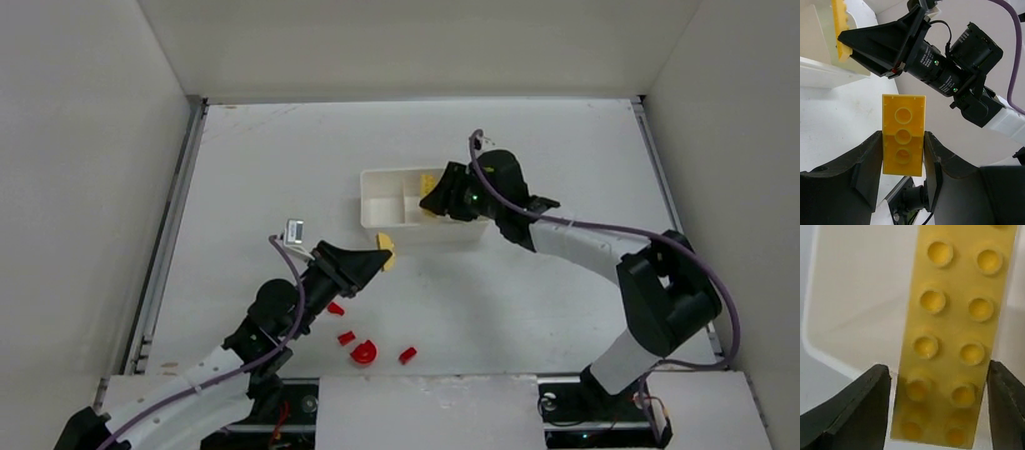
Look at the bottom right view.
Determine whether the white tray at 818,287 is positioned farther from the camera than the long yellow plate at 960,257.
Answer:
Yes.
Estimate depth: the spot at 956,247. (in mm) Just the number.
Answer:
128
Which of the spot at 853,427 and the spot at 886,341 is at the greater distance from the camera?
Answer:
spot at 886,341
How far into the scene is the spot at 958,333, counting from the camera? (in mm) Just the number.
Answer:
135
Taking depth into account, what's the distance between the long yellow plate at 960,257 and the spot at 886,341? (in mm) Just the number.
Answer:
162
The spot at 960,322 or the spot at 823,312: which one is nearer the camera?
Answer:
spot at 960,322
